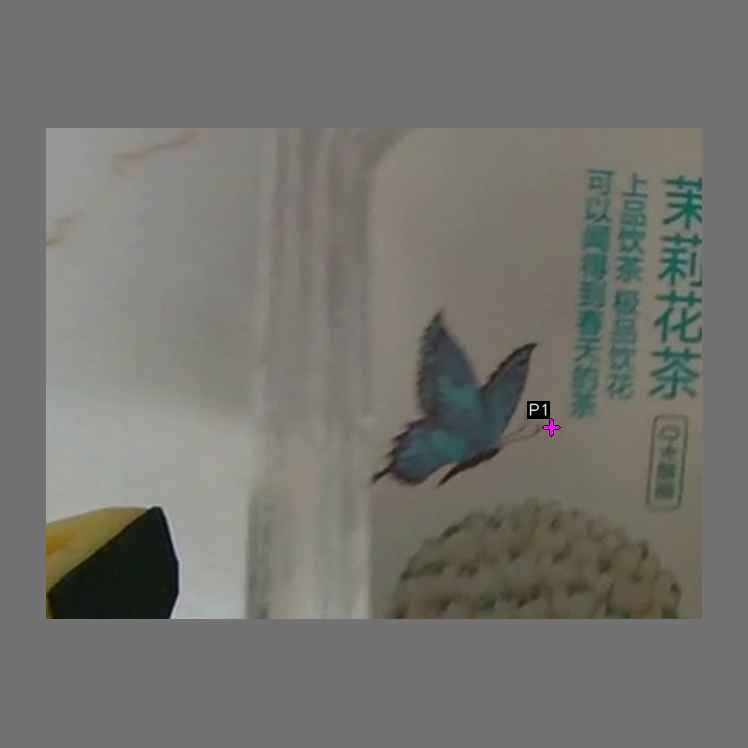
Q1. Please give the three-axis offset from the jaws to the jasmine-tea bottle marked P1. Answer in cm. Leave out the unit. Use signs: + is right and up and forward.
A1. 0.3, 3.0, -1.5

